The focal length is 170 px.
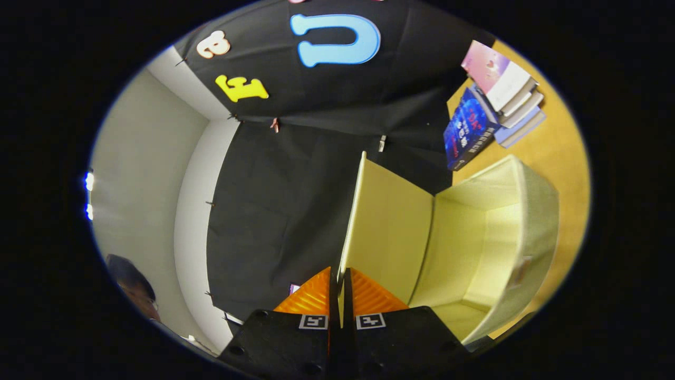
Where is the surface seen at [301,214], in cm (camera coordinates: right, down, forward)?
(-24.4, 12.1, 99.7)

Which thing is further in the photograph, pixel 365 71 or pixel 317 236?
pixel 317 236

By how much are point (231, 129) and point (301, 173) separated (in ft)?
3.924

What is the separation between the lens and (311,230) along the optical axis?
981 millimetres

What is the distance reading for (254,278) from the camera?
961 millimetres

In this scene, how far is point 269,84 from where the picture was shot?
26.33 inches

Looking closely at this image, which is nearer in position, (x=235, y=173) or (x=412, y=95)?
(x=412, y=95)

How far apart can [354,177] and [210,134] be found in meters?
1.813

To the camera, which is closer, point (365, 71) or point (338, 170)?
point (365, 71)

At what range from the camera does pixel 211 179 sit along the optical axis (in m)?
1.367

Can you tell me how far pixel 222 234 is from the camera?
1.027 m

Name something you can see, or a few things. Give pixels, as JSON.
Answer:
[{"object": "storage box", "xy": [527, 227]}, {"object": "person", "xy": [132, 285]}, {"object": "tabletop", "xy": [559, 153]}]

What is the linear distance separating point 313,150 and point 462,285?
1.058 metres

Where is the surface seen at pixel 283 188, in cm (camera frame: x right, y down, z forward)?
(-36.8, -5.7, 103.3)

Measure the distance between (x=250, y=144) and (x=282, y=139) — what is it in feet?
0.916

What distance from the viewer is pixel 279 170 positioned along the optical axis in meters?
1.054

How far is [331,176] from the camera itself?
3.304 feet

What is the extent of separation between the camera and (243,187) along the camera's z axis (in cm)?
106.5
